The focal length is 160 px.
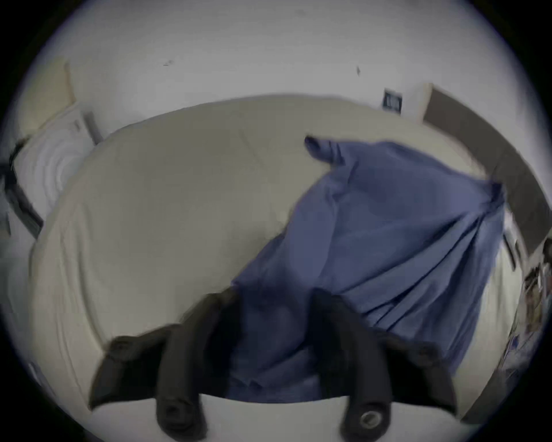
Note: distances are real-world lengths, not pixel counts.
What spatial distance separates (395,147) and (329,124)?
167 mm

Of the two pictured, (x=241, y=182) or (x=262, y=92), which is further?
(x=262, y=92)

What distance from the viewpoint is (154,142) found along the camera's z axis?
0.962ft

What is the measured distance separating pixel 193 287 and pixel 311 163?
208mm

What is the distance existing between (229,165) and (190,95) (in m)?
0.749

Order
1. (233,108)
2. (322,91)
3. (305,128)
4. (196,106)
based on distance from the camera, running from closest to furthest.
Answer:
(305,128)
(233,108)
(196,106)
(322,91)

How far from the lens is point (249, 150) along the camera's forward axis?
0.236 metres

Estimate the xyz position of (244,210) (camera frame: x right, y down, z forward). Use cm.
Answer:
(-3.2, -1.1, 16.4)

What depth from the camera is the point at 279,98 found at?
20.80 inches

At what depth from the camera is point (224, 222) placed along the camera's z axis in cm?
15.4

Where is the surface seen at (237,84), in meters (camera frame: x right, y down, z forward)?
(-0.188, -0.661, 0.587)

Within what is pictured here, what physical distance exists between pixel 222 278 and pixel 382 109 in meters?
1.231

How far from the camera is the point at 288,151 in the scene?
0.237 m

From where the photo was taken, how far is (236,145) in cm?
24.9

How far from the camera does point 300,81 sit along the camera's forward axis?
614mm

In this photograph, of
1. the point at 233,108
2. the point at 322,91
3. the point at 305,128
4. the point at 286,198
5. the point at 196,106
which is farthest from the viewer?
the point at 322,91

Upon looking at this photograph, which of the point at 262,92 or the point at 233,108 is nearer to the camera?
the point at 233,108

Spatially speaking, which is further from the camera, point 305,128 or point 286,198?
point 305,128

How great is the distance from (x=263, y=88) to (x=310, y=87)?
240 millimetres

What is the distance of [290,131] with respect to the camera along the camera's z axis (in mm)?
289

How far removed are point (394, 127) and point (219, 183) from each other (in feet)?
2.039

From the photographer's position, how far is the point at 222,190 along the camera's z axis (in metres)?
0.181

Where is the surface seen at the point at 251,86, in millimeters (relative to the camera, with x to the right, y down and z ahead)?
(-121, -657, 609)
